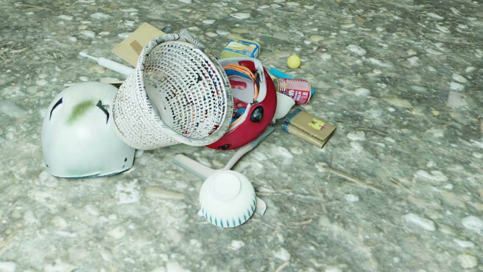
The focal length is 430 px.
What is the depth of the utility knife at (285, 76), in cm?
122.9
